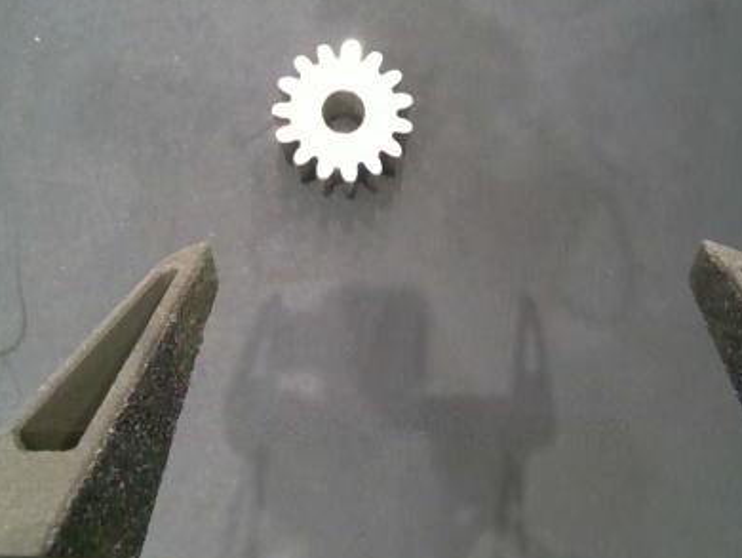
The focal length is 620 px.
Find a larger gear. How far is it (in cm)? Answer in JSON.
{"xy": [339, 109], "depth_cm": 23.8}
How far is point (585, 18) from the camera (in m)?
0.261
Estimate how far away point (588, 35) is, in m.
0.261
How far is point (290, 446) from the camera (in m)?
0.248
